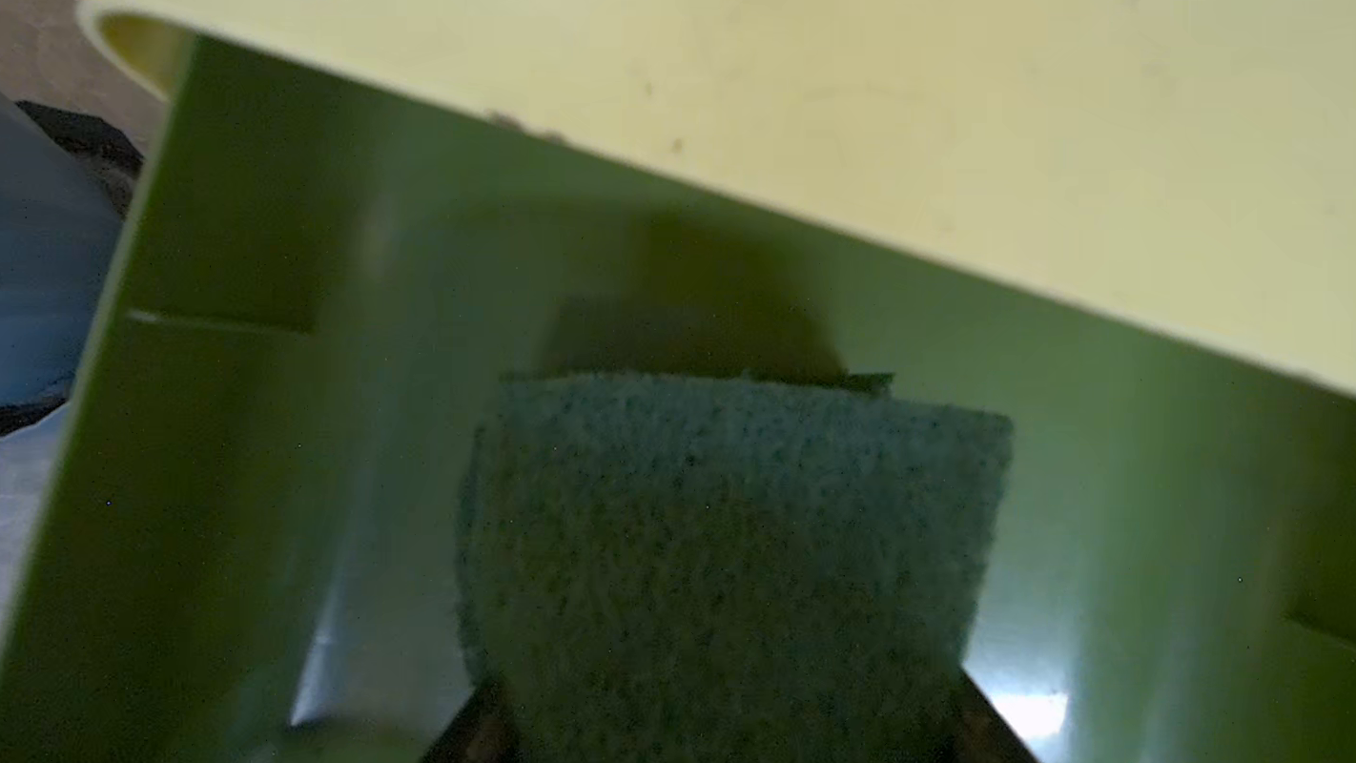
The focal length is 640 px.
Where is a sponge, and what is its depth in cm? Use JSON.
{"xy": [722, 545], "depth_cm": 7.5}
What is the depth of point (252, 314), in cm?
10.2
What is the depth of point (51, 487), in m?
0.078
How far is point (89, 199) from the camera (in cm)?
24.8
